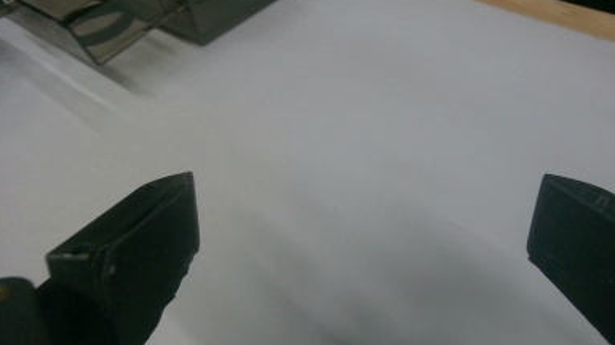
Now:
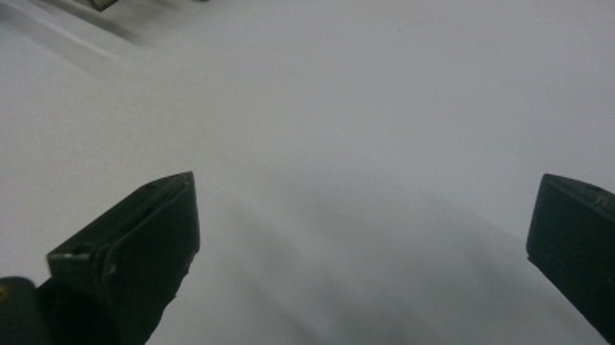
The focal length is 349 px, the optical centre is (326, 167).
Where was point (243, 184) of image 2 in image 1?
[231, 254]
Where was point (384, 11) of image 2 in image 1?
[377, 64]
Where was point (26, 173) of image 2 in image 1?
[20, 233]
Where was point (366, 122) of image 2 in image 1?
[353, 188]
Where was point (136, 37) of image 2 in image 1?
[134, 84]
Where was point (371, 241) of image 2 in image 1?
[351, 322]
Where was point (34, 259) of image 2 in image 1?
hidden
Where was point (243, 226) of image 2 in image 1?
[229, 300]
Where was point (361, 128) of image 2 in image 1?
[348, 195]
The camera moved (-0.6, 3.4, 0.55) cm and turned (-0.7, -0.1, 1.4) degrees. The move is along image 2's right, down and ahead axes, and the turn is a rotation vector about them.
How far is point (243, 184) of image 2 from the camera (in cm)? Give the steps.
Same point in image 1: (231, 254)
Lens distortion: small
Without the rotation = (231, 254) rotated by (0.7, 0.1, -1.4) degrees = (234, 252)
Shift in y = 252 − 184 = 68 px
Pixels from centre = 252 − 167 = 85 px
Depth = (focal length × move down − pixels from centre × move ahead) / shift = (349 × 3.4 − 85 × 0.55) / 68 = (1186.6 − 46.75) / 68 = 1139.85 / 68 = 16.8 cm
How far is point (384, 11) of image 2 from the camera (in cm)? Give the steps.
Same point in image 1: (377, 64)
Lens distortion: small
Without the rotation = (377, 64) rotated by (0.7, 0.1, -1.4) degrees = (375, 58)
Shift in y = 58 − 11 = 47 px
Pixels from centre = 58 − 167 = -109 px
Depth = (focal length × move down − pixels from centre × move ahead) / shift = (349 × 3.4 − (-109) × 0.55) / 47 = (1186.6 − (-59.95)) / 47 = 1246.55 / 47 = 26.5 cm
